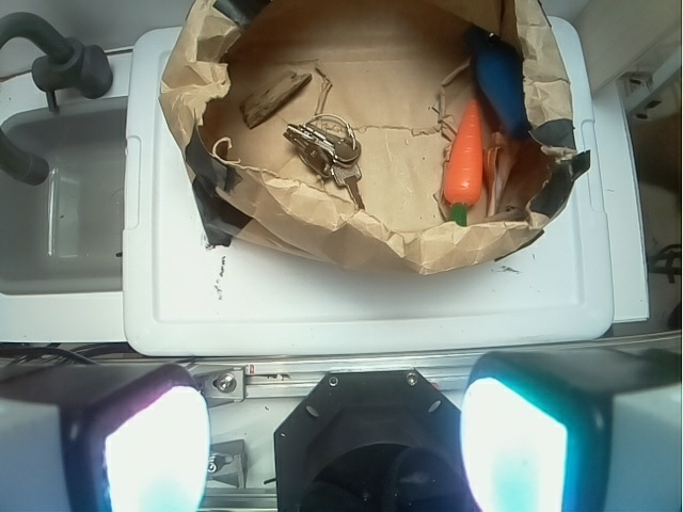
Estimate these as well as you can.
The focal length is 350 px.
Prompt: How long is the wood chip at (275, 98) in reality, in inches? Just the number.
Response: 2.7

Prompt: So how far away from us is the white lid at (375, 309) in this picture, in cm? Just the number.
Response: 28.7

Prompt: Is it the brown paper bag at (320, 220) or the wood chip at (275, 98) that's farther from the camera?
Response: wood chip

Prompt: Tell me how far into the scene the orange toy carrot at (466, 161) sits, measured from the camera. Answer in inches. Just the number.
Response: 10.8

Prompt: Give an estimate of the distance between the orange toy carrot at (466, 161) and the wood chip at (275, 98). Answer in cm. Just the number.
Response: 16.8

